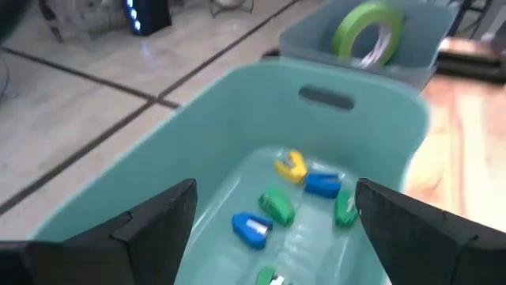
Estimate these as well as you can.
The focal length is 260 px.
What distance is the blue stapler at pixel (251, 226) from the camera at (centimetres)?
Roughly 24.5cm from the viewpoint.
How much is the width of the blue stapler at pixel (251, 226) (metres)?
Somewhere near 0.035m.
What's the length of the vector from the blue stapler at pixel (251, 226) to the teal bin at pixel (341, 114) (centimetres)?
About 14.8cm apart.
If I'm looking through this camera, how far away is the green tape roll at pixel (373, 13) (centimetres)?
It's roughly 39.1cm from the lens.
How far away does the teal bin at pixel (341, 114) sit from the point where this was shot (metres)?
0.270m, roughly.
